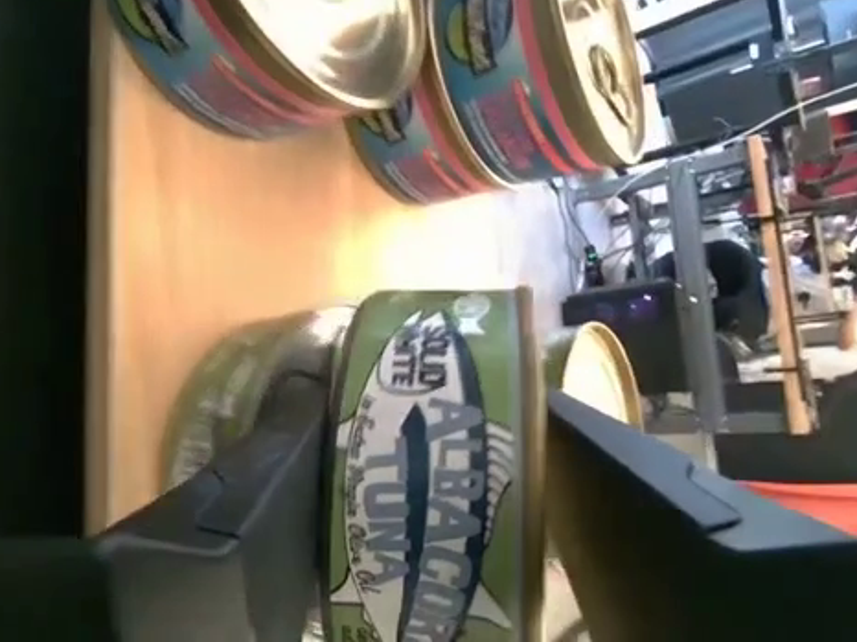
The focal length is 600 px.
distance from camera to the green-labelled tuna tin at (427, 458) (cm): 9
